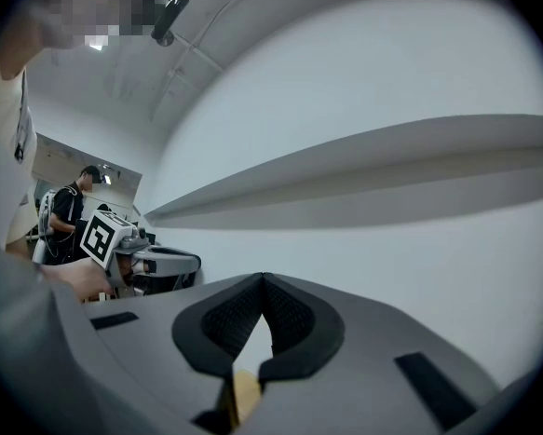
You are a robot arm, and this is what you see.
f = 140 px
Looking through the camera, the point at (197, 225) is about 860 millimetres away.
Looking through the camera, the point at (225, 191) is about 594 millimetres away.
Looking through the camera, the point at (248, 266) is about 539 millimetres away.
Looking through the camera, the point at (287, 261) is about 446 millimetres away.
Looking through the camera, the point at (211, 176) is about 514 millimetres away.
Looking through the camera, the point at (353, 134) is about 223 millimetres away.
